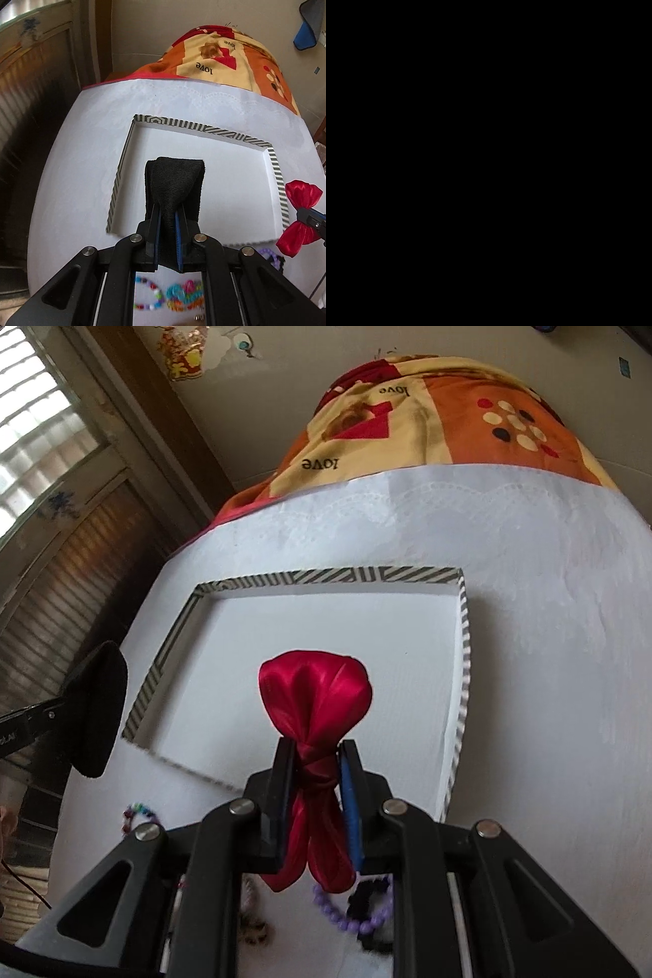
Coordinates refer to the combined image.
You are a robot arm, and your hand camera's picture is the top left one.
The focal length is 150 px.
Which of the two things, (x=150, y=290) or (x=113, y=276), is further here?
(x=150, y=290)

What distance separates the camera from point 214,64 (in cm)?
36.0

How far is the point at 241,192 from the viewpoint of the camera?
27.6 centimetres

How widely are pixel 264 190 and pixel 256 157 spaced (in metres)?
0.084

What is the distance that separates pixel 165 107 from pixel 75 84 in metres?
0.384

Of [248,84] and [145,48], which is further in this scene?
[145,48]

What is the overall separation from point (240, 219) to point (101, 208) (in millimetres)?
248

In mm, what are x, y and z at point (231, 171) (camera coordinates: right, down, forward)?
(142, 16, 298)

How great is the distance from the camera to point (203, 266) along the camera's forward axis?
0.060 meters

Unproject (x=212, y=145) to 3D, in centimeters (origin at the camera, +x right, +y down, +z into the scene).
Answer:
(10.9, -3.9, 32.3)

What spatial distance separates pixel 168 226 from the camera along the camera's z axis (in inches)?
4.20

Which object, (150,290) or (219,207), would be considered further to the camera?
(219,207)

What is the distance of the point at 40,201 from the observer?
8.45 inches

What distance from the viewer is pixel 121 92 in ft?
1.093

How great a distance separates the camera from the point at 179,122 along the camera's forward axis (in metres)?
0.305

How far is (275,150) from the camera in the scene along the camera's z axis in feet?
1.143

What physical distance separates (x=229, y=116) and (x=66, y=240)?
1.399ft

